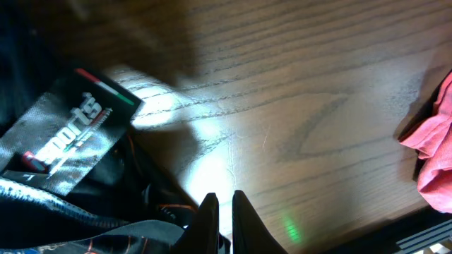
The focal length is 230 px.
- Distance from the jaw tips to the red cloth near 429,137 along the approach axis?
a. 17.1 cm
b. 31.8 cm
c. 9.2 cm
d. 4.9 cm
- c
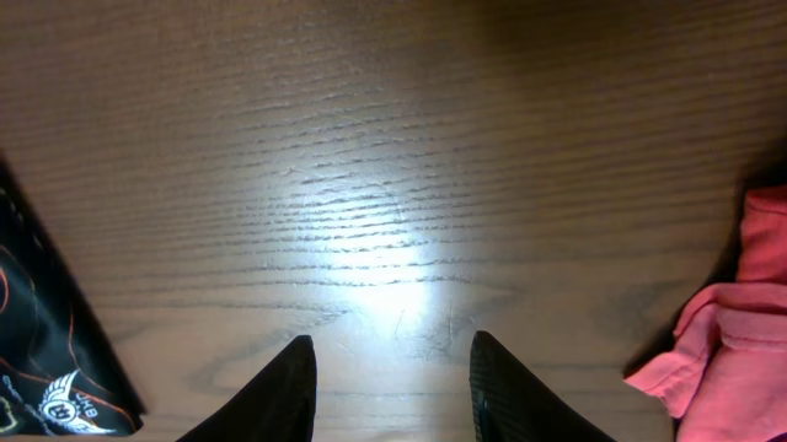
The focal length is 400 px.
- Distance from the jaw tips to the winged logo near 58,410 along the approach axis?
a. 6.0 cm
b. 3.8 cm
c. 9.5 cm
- c
